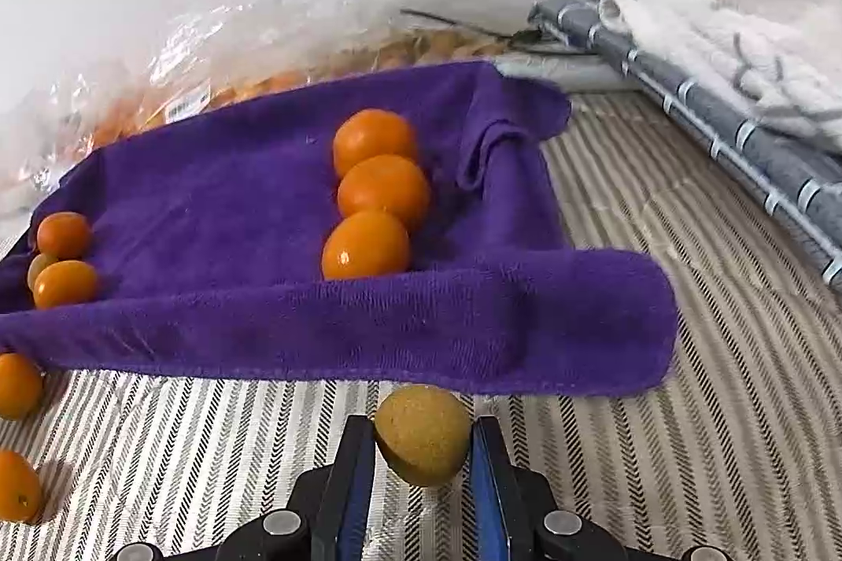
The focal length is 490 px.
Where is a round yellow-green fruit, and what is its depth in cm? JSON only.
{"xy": [422, 435], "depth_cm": 10.9}
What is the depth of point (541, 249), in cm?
15.4
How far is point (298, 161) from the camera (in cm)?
28.4
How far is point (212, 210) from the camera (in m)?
0.266
